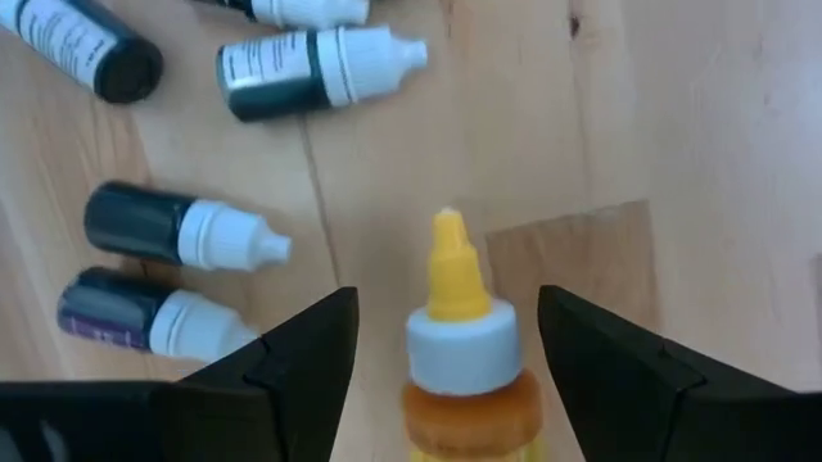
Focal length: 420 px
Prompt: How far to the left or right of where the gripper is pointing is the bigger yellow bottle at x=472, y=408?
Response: 0.3 centimeters to the right

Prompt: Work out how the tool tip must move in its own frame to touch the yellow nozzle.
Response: 0.0 centimeters to the right, then 0.9 centimeters up, then 1.1 centimeters back

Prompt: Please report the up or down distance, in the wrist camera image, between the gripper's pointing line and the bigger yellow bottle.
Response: 1.3 centimeters down

